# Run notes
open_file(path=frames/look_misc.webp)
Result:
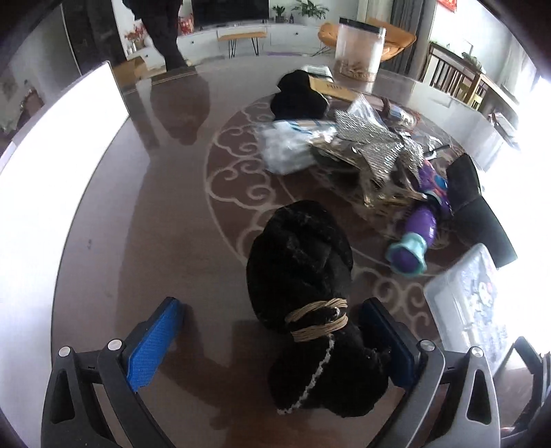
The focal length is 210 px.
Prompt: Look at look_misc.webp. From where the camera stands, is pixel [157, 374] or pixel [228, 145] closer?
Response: That would be pixel [157, 374].

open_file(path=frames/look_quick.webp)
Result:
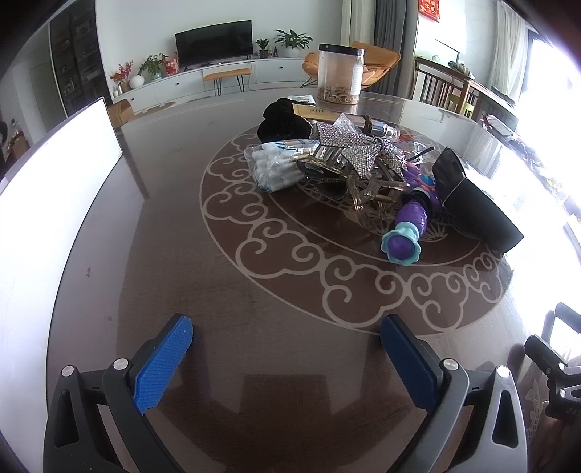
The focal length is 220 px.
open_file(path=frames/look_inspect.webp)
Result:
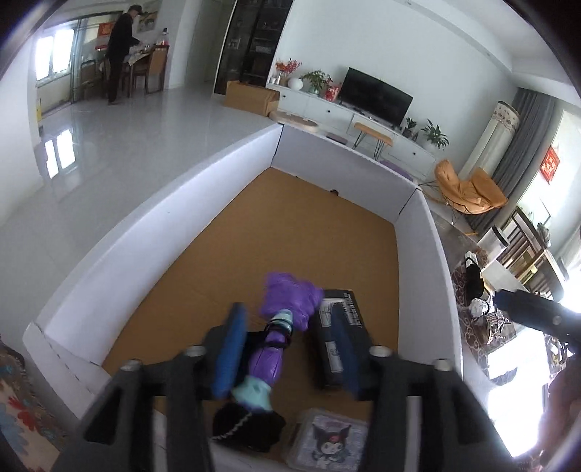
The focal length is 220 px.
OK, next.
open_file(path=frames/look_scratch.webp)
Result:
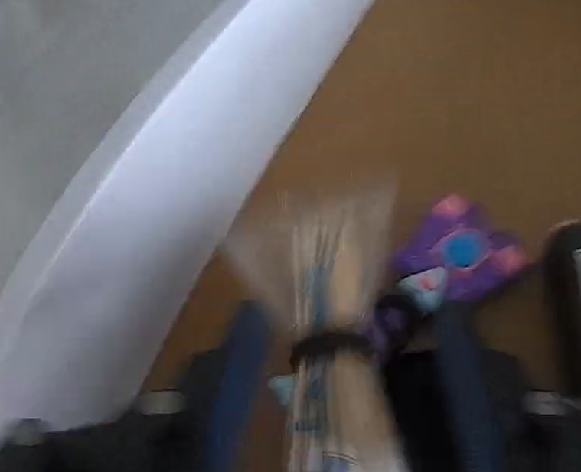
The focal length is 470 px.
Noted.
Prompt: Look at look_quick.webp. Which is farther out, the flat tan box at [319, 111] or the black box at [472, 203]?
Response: the flat tan box

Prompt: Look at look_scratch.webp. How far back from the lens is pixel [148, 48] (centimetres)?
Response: About 141.1 centimeters from the camera.

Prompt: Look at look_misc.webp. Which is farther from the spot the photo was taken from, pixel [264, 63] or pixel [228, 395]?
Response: Probably pixel [264, 63].

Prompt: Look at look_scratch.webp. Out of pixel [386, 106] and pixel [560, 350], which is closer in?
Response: Should be pixel [560, 350].

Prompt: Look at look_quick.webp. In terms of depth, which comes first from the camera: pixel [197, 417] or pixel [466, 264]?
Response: The closer one is pixel [197, 417].

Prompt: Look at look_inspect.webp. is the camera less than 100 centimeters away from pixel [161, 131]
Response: No.

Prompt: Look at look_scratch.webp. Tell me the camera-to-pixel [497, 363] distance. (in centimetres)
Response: Around 8.6 centimeters.

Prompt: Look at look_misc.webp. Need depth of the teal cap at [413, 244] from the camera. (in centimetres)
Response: Looks like 9.2 centimeters.

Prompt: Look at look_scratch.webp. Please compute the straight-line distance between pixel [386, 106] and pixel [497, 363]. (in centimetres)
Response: 24.3 centimeters or so.

